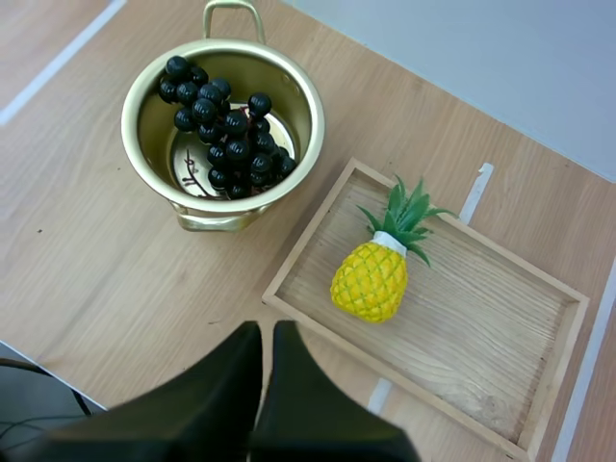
Kindly provide the distance between the pineapple at (371,279) and the grapes at (219,126). It's about 179 millimeters.
What depth does the camera see the tray at (481,328) at? Estimated at 347 millimeters.
what is distance between the pot at (147,135) and the spot at pixel (147,159) About 36 millimeters apart.
How much is the distance from the tray at (481,328) to the spot at pixel (252,286)? Around 217 millimeters, point to point.
Range to the grapes at (219,126)? Around 316 millimeters.
